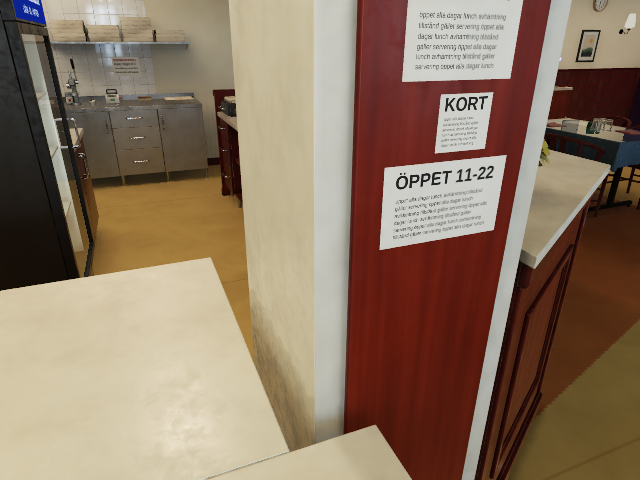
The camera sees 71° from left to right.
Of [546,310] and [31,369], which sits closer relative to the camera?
[31,369]

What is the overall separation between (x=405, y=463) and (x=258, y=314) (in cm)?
52.4

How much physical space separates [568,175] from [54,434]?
1.566 metres

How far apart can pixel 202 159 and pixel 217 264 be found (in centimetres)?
243.0

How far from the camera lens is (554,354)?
241.2 centimetres

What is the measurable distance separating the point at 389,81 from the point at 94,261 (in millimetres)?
3357

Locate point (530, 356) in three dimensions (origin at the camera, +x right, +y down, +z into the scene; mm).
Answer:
(706, 391, 1494)

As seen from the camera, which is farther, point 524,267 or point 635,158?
point 635,158

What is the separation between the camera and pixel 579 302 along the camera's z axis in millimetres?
2899

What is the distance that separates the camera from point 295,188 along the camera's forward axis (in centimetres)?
76.0

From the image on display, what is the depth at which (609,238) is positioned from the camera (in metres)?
3.858

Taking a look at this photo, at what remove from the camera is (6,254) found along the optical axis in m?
2.025

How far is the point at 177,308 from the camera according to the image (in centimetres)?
120.3

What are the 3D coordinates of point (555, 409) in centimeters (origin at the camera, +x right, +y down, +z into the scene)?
(108.2, 77.9, 204.8)

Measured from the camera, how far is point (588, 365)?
7.645 feet

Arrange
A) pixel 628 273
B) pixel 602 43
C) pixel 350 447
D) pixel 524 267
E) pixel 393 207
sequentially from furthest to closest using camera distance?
1. pixel 602 43
2. pixel 628 273
3. pixel 524 267
4. pixel 350 447
5. pixel 393 207

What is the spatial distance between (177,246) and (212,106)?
112.11 inches

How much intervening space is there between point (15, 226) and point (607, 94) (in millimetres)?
9745

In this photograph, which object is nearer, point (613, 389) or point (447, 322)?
point (447, 322)

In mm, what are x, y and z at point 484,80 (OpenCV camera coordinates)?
(257, -249, 697)

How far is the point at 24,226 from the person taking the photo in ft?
6.592

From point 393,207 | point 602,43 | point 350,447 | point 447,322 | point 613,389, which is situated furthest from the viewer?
point 602,43

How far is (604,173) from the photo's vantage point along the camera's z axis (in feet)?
4.930
